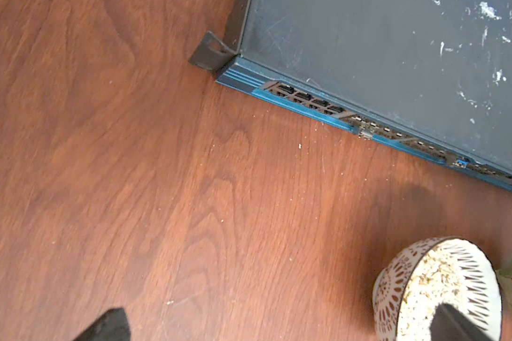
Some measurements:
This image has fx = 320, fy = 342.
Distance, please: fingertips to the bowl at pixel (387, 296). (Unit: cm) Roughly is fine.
15
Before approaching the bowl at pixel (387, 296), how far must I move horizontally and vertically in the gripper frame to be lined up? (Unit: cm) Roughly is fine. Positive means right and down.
(7, 10)
